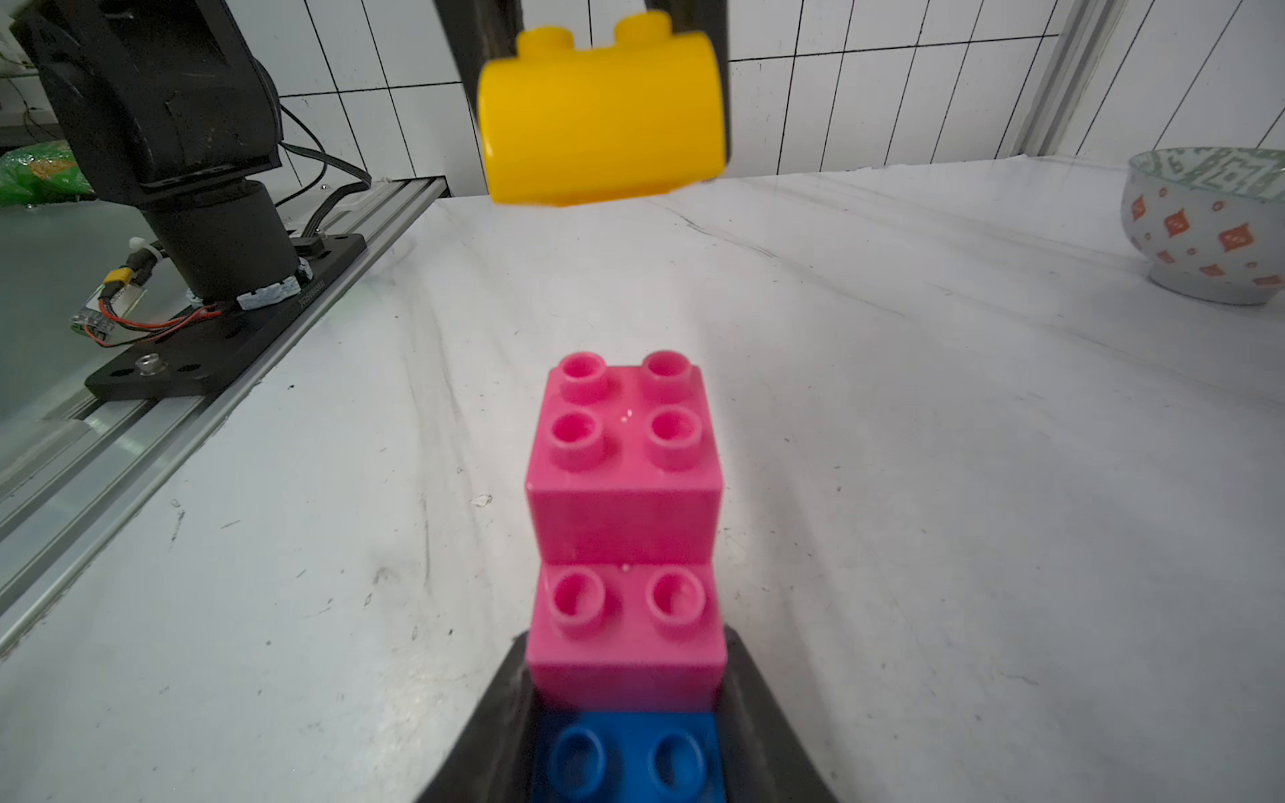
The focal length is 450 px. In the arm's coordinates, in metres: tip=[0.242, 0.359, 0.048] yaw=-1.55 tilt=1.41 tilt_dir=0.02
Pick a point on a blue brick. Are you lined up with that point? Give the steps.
Blue brick: at (626, 758)
Where the gripper would land, going straight down: (626, 658)
Error right in the image ≈ 0.000 m
Error up in the image ≈ -0.021 m
Image right, in the arm's axes = (cos(yaw), sin(yaw)) = (cos(-1.55), sin(-1.55)) = (0.021, -1.000)
Image up, in the arm's axes = (-sin(yaw), cos(yaw)) = (1.000, 0.021)
Move = error right * image right + error up * image up = 0.000 * (0.021, -1.000) + (-0.021) * (1.000, 0.021) = (-0.021, 0.000) m
New position = tip + move = (0.242, 0.359) + (-0.021, 0.000) = (0.221, 0.359) m
Distance to move = sqrt((-0.021)^2 + 0.000^2) = 0.021 m
Lined up (within 0.02 m)? 0.021 >= 0.02, so no
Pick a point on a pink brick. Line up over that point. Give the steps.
Pink brick: at (626, 625)
Where the gripper would land, going straight down: (626, 658)
Error right in the image ≈ -0.001 m
Error up in the image ≈ -0.009 m, after correcting for the viewing angle (in raw pixels, the point is above the landing spot)
Image right, in the arm's axes = (cos(yaw), sin(yaw)) = (cos(-1.55), sin(-1.55)) = (0.021, -1.000)
Image up, in the arm's axes = (-sin(yaw), cos(yaw)) = (1.000, 0.021)
Move = error right * image right + error up * image up = -0.001 * (0.021, -1.000) + (-0.009) * (1.000, 0.021) = (-0.009, 0.001) m
New position = tip + move = (0.242, 0.359) + (-0.009, 0.001) = (0.233, 0.360) m
Distance to move = sqrt((-0.009)^2 + 0.001^2) = 0.009 m
Lined up to begin with (within 0.02 m)? 0.009 < 0.02, so yes
